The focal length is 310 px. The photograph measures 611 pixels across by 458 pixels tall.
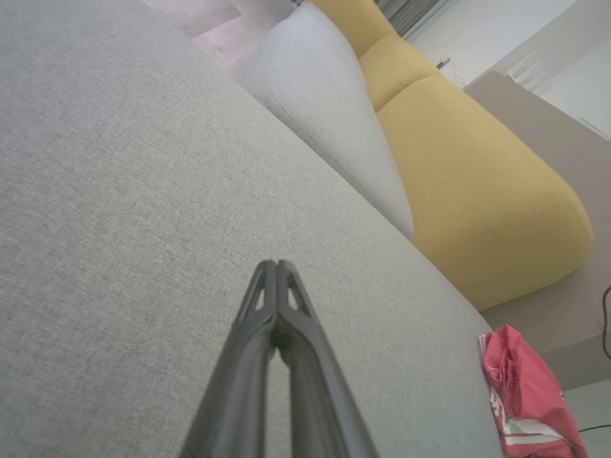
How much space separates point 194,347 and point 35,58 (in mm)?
222

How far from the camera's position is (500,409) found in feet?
1.464

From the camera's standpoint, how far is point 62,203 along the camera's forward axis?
0.502 feet

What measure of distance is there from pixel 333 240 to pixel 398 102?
1378mm

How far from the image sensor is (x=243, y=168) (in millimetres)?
288

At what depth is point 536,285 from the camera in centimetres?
85.7

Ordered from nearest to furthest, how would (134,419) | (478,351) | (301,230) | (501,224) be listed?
(134,419)
(301,230)
(478,351)
(501,224)

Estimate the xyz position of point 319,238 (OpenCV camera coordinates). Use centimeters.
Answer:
(1.4, 0.9, 32.0)

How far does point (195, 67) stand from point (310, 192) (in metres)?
0.198

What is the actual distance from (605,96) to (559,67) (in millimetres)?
342

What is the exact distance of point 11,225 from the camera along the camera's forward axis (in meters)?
0.131

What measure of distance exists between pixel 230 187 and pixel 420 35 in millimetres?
3211

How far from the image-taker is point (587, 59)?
1699 mm

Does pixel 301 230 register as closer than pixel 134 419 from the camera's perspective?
No

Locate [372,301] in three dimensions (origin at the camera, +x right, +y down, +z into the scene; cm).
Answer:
(6.9, 7.6, 33.6)

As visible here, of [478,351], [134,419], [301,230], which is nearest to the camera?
[134,419]

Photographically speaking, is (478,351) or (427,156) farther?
(427,156)

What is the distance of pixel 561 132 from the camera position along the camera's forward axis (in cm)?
114.9

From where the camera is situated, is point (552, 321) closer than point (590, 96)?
Yes

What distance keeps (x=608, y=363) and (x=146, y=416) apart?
1064mm

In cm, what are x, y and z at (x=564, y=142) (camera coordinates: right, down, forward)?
(89.1, -29.8, 111.9)

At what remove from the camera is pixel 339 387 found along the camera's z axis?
6.2 centimetres

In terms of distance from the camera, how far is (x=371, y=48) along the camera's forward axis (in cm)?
239.7
